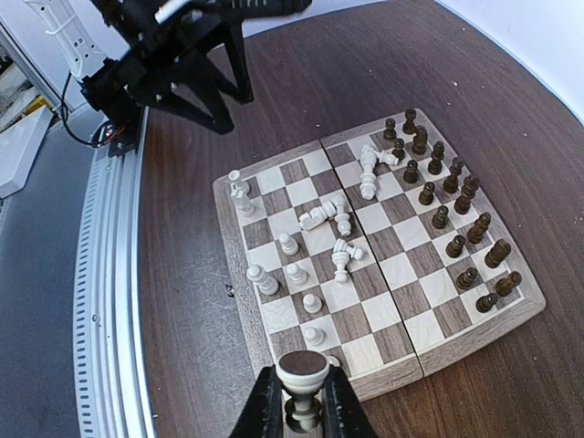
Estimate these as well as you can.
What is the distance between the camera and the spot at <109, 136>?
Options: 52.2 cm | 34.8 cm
52.2 cm
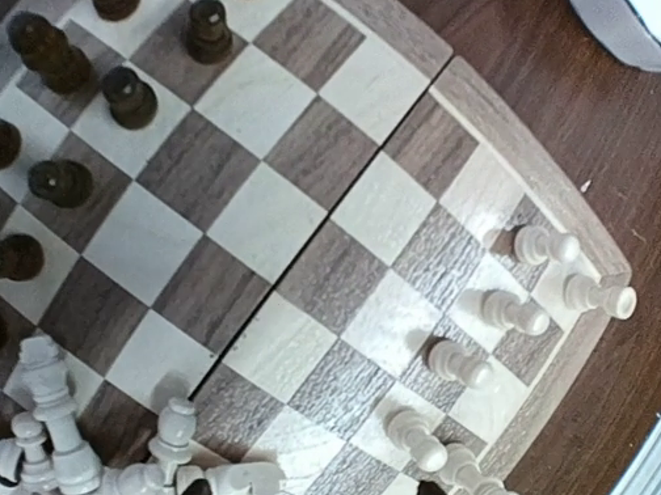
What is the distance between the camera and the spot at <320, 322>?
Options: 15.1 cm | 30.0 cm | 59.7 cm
15.1 cm
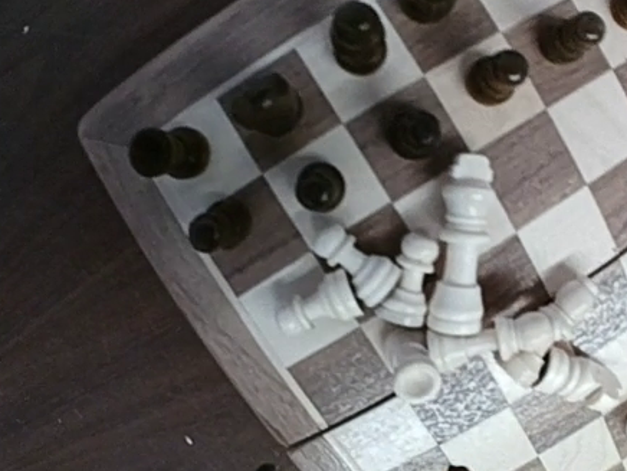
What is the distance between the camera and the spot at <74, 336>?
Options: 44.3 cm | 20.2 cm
20.2 cm
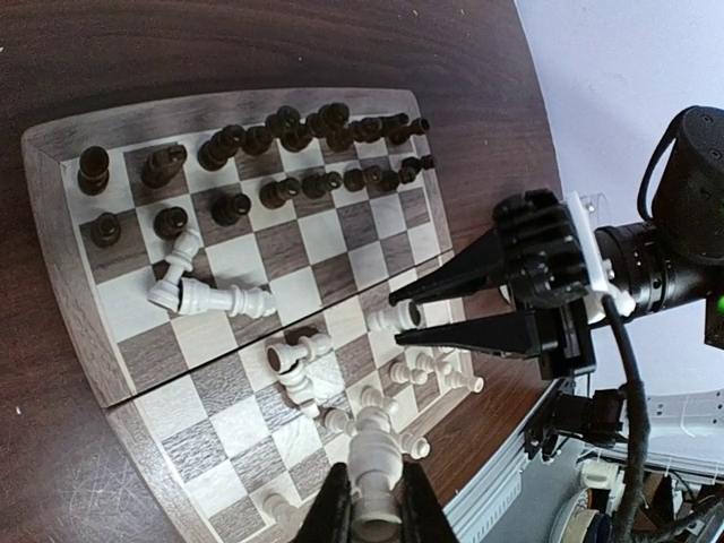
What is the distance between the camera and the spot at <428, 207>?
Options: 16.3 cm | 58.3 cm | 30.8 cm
30.8 cm
